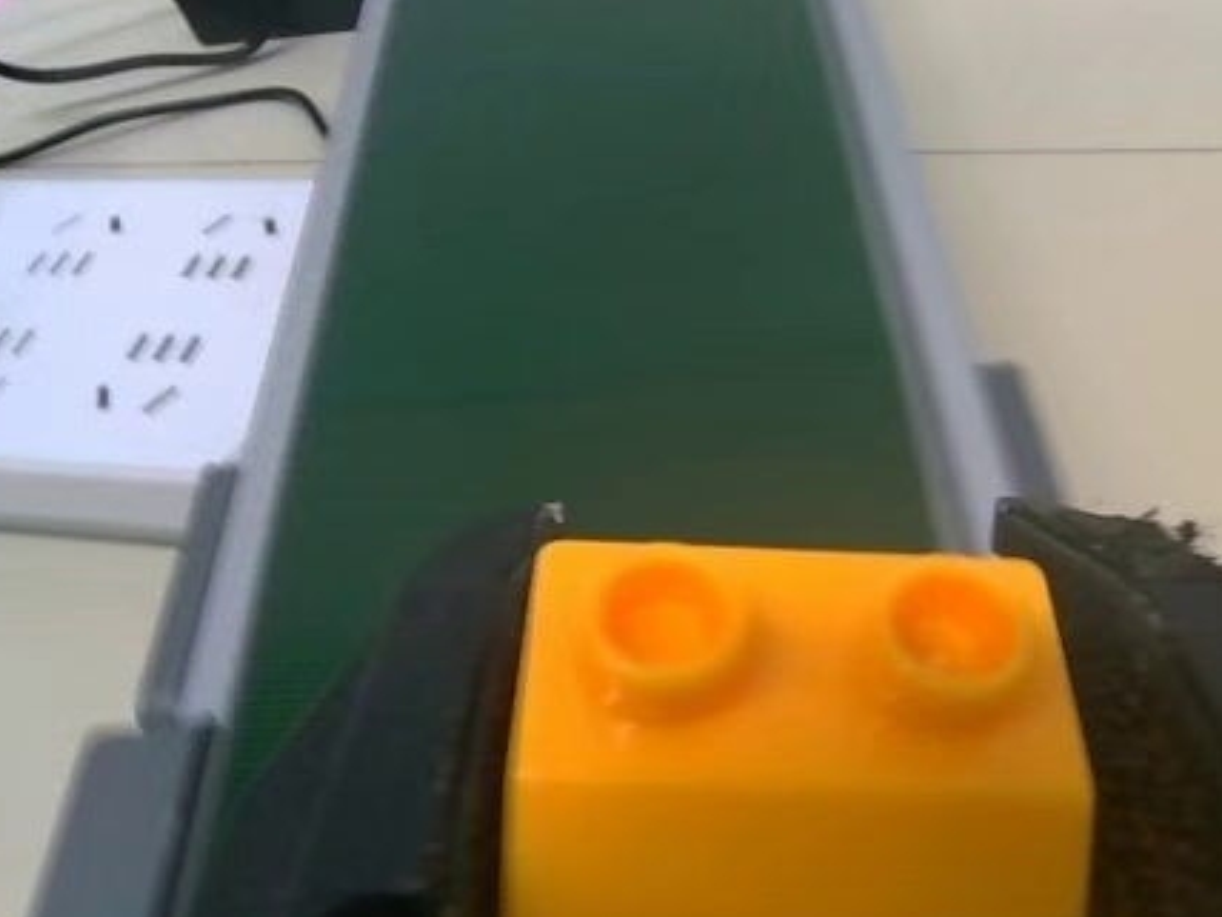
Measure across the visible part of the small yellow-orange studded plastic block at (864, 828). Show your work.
Actual span ≈ 3.4 cm
Edges: (503, 828), (1092, 828)
Span in the image = 1092 - 503 = 589 px
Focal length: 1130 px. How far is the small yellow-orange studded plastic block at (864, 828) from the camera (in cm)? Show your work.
Depth = focal length * actual span / span in the image = 1130 * 3.4 / 589 = 6.5 cm
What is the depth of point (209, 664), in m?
0.134
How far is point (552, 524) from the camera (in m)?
0.091
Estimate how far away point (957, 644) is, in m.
0.071
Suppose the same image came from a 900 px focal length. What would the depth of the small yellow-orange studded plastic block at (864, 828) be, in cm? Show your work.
Depth = focal length * actual span / span in the image = 900 * 3.4 / 589 = 5.2 cm
